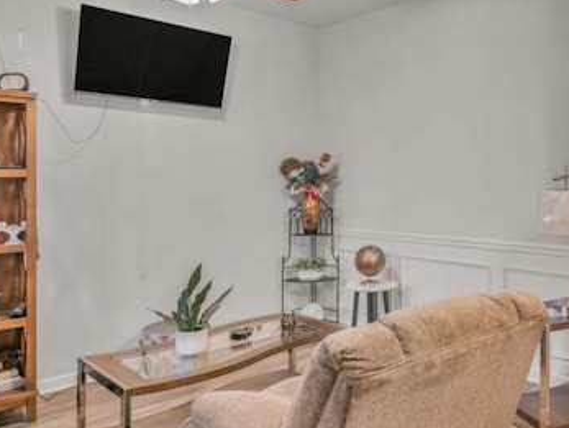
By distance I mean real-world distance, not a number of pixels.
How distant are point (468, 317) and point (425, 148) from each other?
267 centimetres

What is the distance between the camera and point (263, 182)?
15.2ft

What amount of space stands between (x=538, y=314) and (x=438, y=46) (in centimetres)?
270

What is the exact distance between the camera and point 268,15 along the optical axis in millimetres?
4552

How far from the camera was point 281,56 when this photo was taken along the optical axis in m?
4.68

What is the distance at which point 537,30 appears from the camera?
323cm

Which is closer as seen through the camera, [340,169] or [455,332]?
[455,332]

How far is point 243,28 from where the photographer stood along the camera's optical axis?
14.5 feet

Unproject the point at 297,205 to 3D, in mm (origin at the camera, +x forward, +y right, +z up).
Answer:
(4840, 135, 76)

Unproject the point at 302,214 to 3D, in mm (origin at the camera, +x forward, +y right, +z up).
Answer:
(4777, 176, 4)

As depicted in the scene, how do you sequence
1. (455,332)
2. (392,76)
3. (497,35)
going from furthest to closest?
(392,76), (497,35), (455,332)

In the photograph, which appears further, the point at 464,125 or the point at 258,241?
the point at 258,241

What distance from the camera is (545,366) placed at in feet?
8.47

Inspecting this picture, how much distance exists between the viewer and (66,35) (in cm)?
370

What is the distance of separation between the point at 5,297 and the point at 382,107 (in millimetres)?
2866

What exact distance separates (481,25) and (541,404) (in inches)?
96.3

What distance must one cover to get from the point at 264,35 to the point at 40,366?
288 centimetres

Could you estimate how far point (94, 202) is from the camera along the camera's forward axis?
386cm

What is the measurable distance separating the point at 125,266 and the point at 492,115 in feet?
8.92

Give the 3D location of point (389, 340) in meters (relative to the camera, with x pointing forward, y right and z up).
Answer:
(1.36, 0.27, -0.32)

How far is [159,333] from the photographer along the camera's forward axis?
11.7 ft

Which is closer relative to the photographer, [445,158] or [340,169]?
[445,158]

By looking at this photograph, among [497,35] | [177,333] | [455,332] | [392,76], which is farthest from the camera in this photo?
[392,76]
